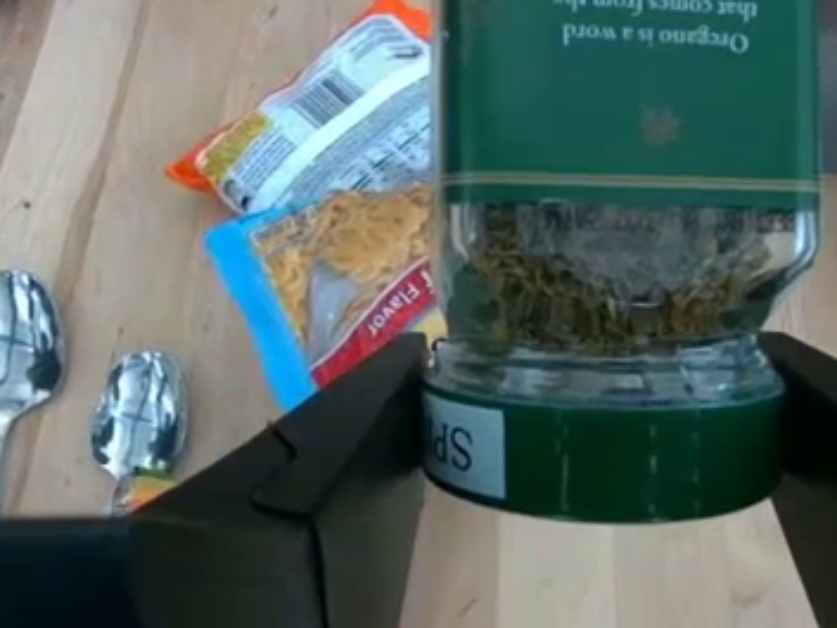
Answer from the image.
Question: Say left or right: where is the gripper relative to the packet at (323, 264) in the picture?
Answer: Right.

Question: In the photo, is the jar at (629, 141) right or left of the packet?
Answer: Right.

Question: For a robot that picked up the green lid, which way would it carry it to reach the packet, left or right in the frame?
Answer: Left.

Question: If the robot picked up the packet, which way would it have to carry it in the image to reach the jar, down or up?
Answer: Up.

